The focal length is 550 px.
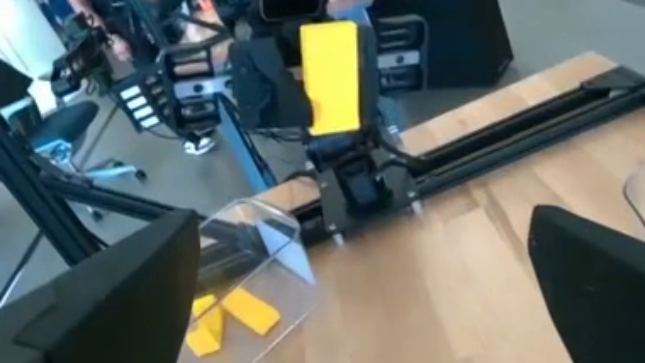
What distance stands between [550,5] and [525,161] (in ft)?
9.294

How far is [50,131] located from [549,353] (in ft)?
10.354

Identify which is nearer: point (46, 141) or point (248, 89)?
point (248, 89)

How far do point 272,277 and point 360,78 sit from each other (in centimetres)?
41.7

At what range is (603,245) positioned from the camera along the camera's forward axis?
0.281 feet

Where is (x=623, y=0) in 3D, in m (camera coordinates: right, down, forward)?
(1.582, -0.950, 2.816)

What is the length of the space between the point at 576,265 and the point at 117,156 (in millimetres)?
3794

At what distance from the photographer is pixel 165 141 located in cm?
347.6

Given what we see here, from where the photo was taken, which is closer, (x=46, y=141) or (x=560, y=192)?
(x=560, y=192)

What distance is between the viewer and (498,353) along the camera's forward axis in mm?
488

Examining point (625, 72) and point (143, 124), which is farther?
point (143, 124)

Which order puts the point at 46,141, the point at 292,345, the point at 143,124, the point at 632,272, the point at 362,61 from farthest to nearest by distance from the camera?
1. the point at 46,141
2. the point at 143,124
3. the point at 292,345
4. the point at 362,61
5. the point at 632,272

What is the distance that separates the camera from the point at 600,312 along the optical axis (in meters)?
0.087

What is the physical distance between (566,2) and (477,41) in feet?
3.252

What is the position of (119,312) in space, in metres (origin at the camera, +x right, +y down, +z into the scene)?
(-0.027, 0.017, 0.074)

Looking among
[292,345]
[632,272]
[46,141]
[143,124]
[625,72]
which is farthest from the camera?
[46,141]

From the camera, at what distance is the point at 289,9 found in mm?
388

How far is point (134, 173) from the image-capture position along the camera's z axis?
3.172m

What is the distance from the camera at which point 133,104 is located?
1.945m

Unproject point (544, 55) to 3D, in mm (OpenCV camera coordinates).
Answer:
(1091, -625, 2671)

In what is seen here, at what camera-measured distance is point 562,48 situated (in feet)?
8.668

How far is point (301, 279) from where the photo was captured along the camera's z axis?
671 millimetres

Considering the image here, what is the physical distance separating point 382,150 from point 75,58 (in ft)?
4.766
